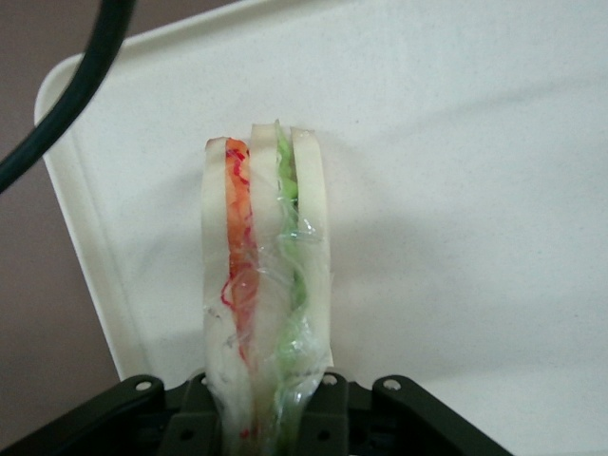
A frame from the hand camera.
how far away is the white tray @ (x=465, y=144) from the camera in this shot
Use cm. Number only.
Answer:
16.8
